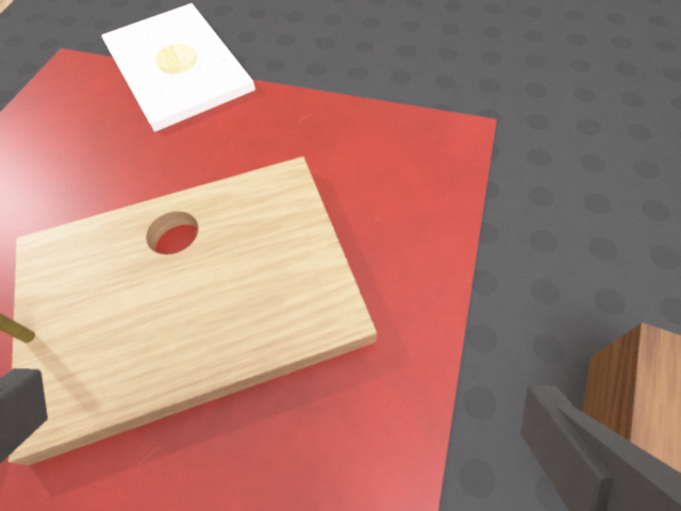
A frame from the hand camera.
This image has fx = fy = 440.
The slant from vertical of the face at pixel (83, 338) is 90°.
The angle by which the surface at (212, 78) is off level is 0°.
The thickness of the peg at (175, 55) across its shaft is 37mm.
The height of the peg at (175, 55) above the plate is 6mm.
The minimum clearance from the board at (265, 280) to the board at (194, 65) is 90mm.
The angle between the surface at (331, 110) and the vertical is 90°.
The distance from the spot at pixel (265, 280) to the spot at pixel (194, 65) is 248mm.
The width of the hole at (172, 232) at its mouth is 37mm.
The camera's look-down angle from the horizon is 59°.
